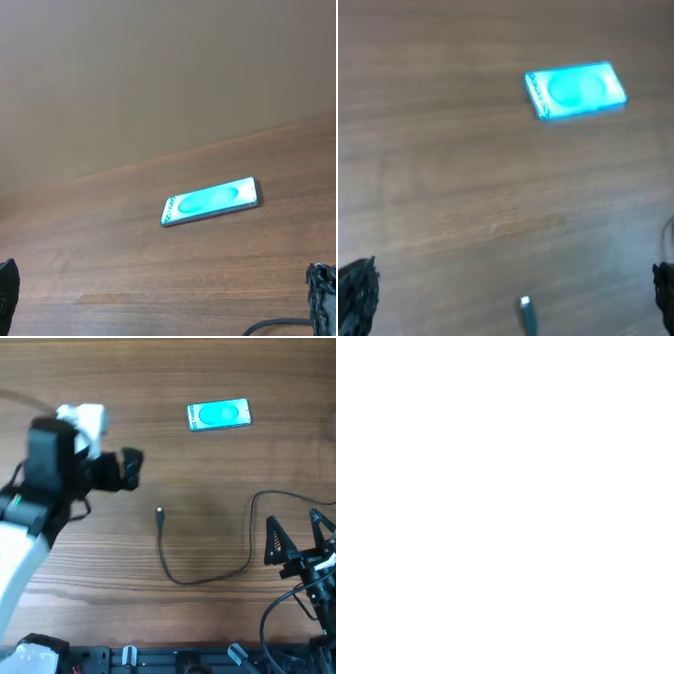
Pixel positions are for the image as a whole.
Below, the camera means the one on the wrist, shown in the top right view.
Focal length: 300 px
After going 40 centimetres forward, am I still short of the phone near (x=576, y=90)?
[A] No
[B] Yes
[A] No
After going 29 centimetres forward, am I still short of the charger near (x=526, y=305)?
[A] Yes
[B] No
[B] No
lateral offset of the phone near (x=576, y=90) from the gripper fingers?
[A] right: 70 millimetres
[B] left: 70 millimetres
[A] right: 70 millimetres
